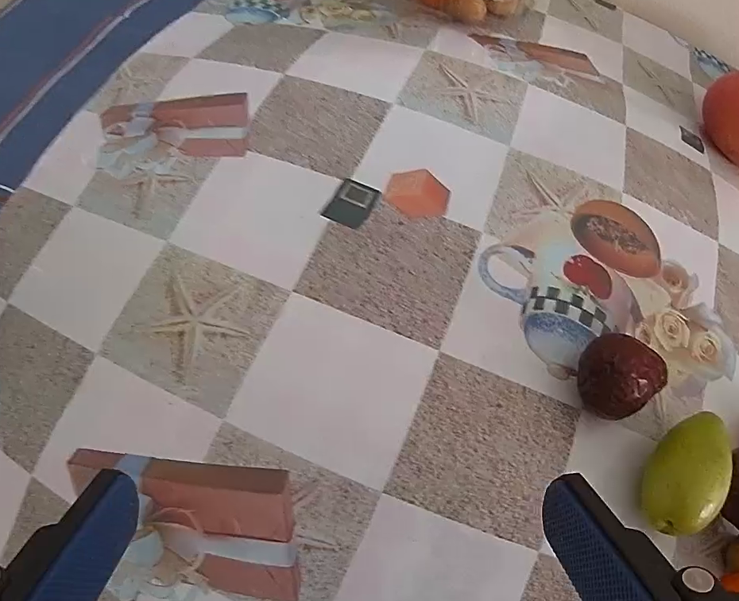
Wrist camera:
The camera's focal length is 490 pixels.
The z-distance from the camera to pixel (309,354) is 7.5in.
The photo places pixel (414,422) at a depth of 7.1in.
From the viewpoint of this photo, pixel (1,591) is 2.0in away.
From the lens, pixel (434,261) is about 8.3in away.
